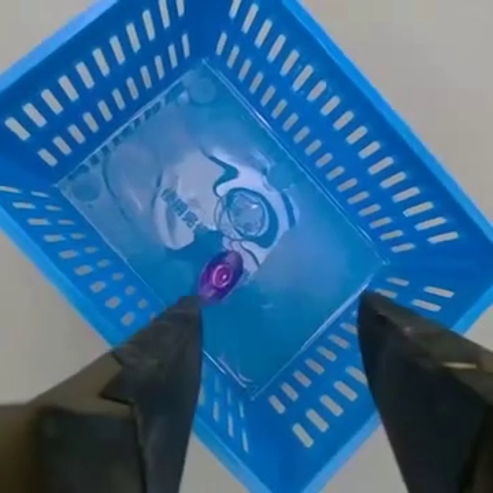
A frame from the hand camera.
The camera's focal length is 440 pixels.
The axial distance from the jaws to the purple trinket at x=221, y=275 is 7.6 centimeters.
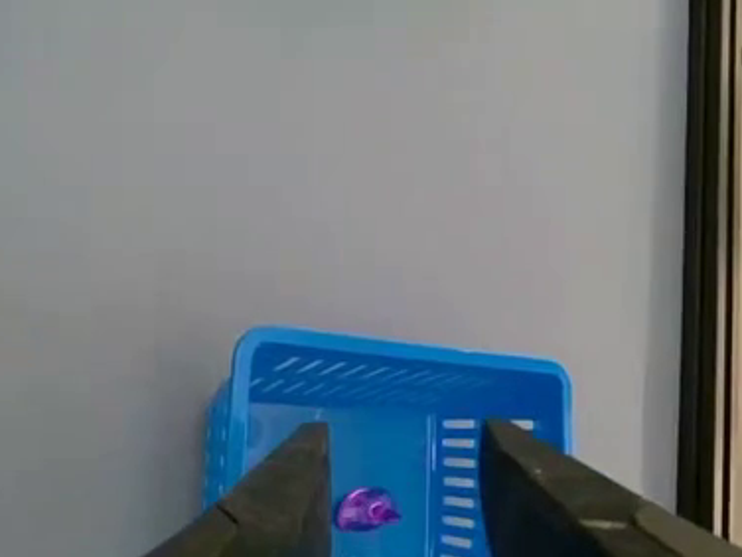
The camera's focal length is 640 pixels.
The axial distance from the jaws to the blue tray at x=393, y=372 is 8.8 centimeters.
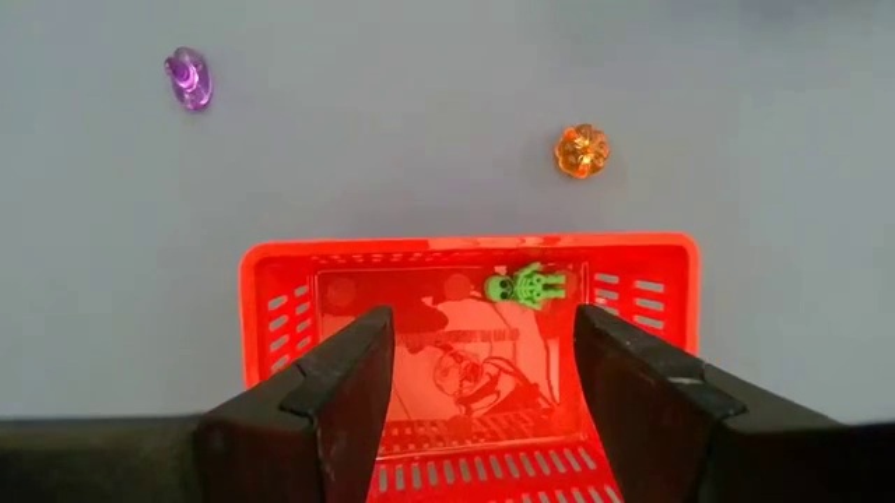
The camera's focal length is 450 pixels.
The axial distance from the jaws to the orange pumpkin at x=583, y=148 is 10.9 centimeters.
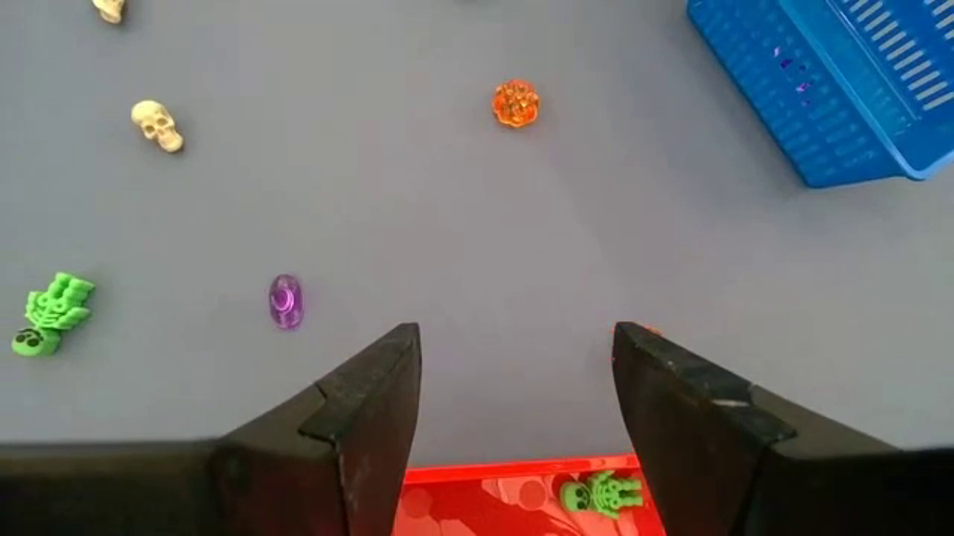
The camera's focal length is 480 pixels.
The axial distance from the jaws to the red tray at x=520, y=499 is 6.5 centimeters.
